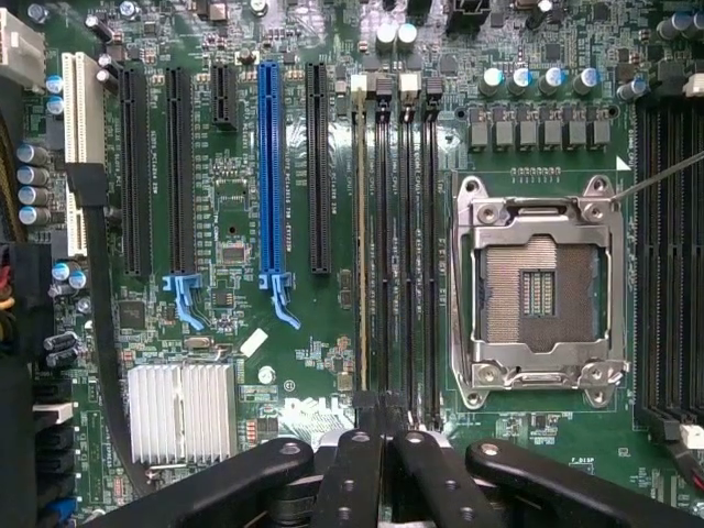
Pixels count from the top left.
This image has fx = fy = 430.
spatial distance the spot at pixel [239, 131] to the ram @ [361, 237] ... 2.9 inches.
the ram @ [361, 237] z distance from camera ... 7.6 inches.
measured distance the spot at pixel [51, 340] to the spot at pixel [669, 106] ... 11.2 inches.
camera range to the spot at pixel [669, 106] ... 7.1 inches.
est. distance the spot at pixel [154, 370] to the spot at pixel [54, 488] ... 2.8 inches.
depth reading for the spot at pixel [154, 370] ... 7.5 inches.
